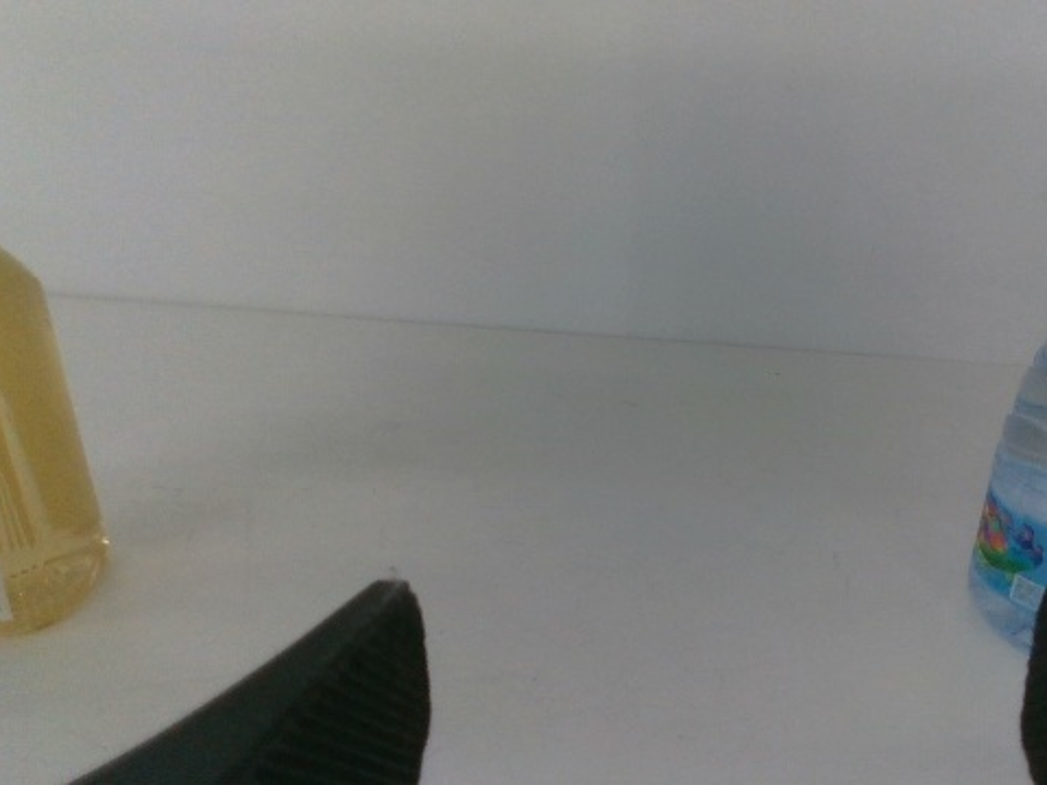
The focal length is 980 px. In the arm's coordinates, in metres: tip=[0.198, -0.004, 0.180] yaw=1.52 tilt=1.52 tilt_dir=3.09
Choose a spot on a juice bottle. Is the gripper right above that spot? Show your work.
Juice bottle: at (22, 461)
Spot straight below the gripper: below the picture
Offset right in the picture ≈ -0.238 m
Offset up in the picture ≈ 0.218 m
Picture right, in the arm's axes = (cos(yaw), sin(yaw)) = (cos(1.52), sin(1.52)) = (0.051, 0.999)
Picture up, in the arm's axes = (-sin(yaw), cos(yaw)) = (-0.999, 0.051)
Move = offset right × picture right + offset up × picture up = -0.238 × (0.051, 0.999) + 0.218 × (-0.999, 0.051) = (-0.230, -0.227) m
Goal = tip + move = (0.198, -0.004) + (-0.230, -0.227) = (-0.032, -0.231) m
Distance to move = √((-0.230)² + (-0.227)²) = 0.323 m
Lined up (within 0.02 m)? 0.323 ≥ 0.02, so no
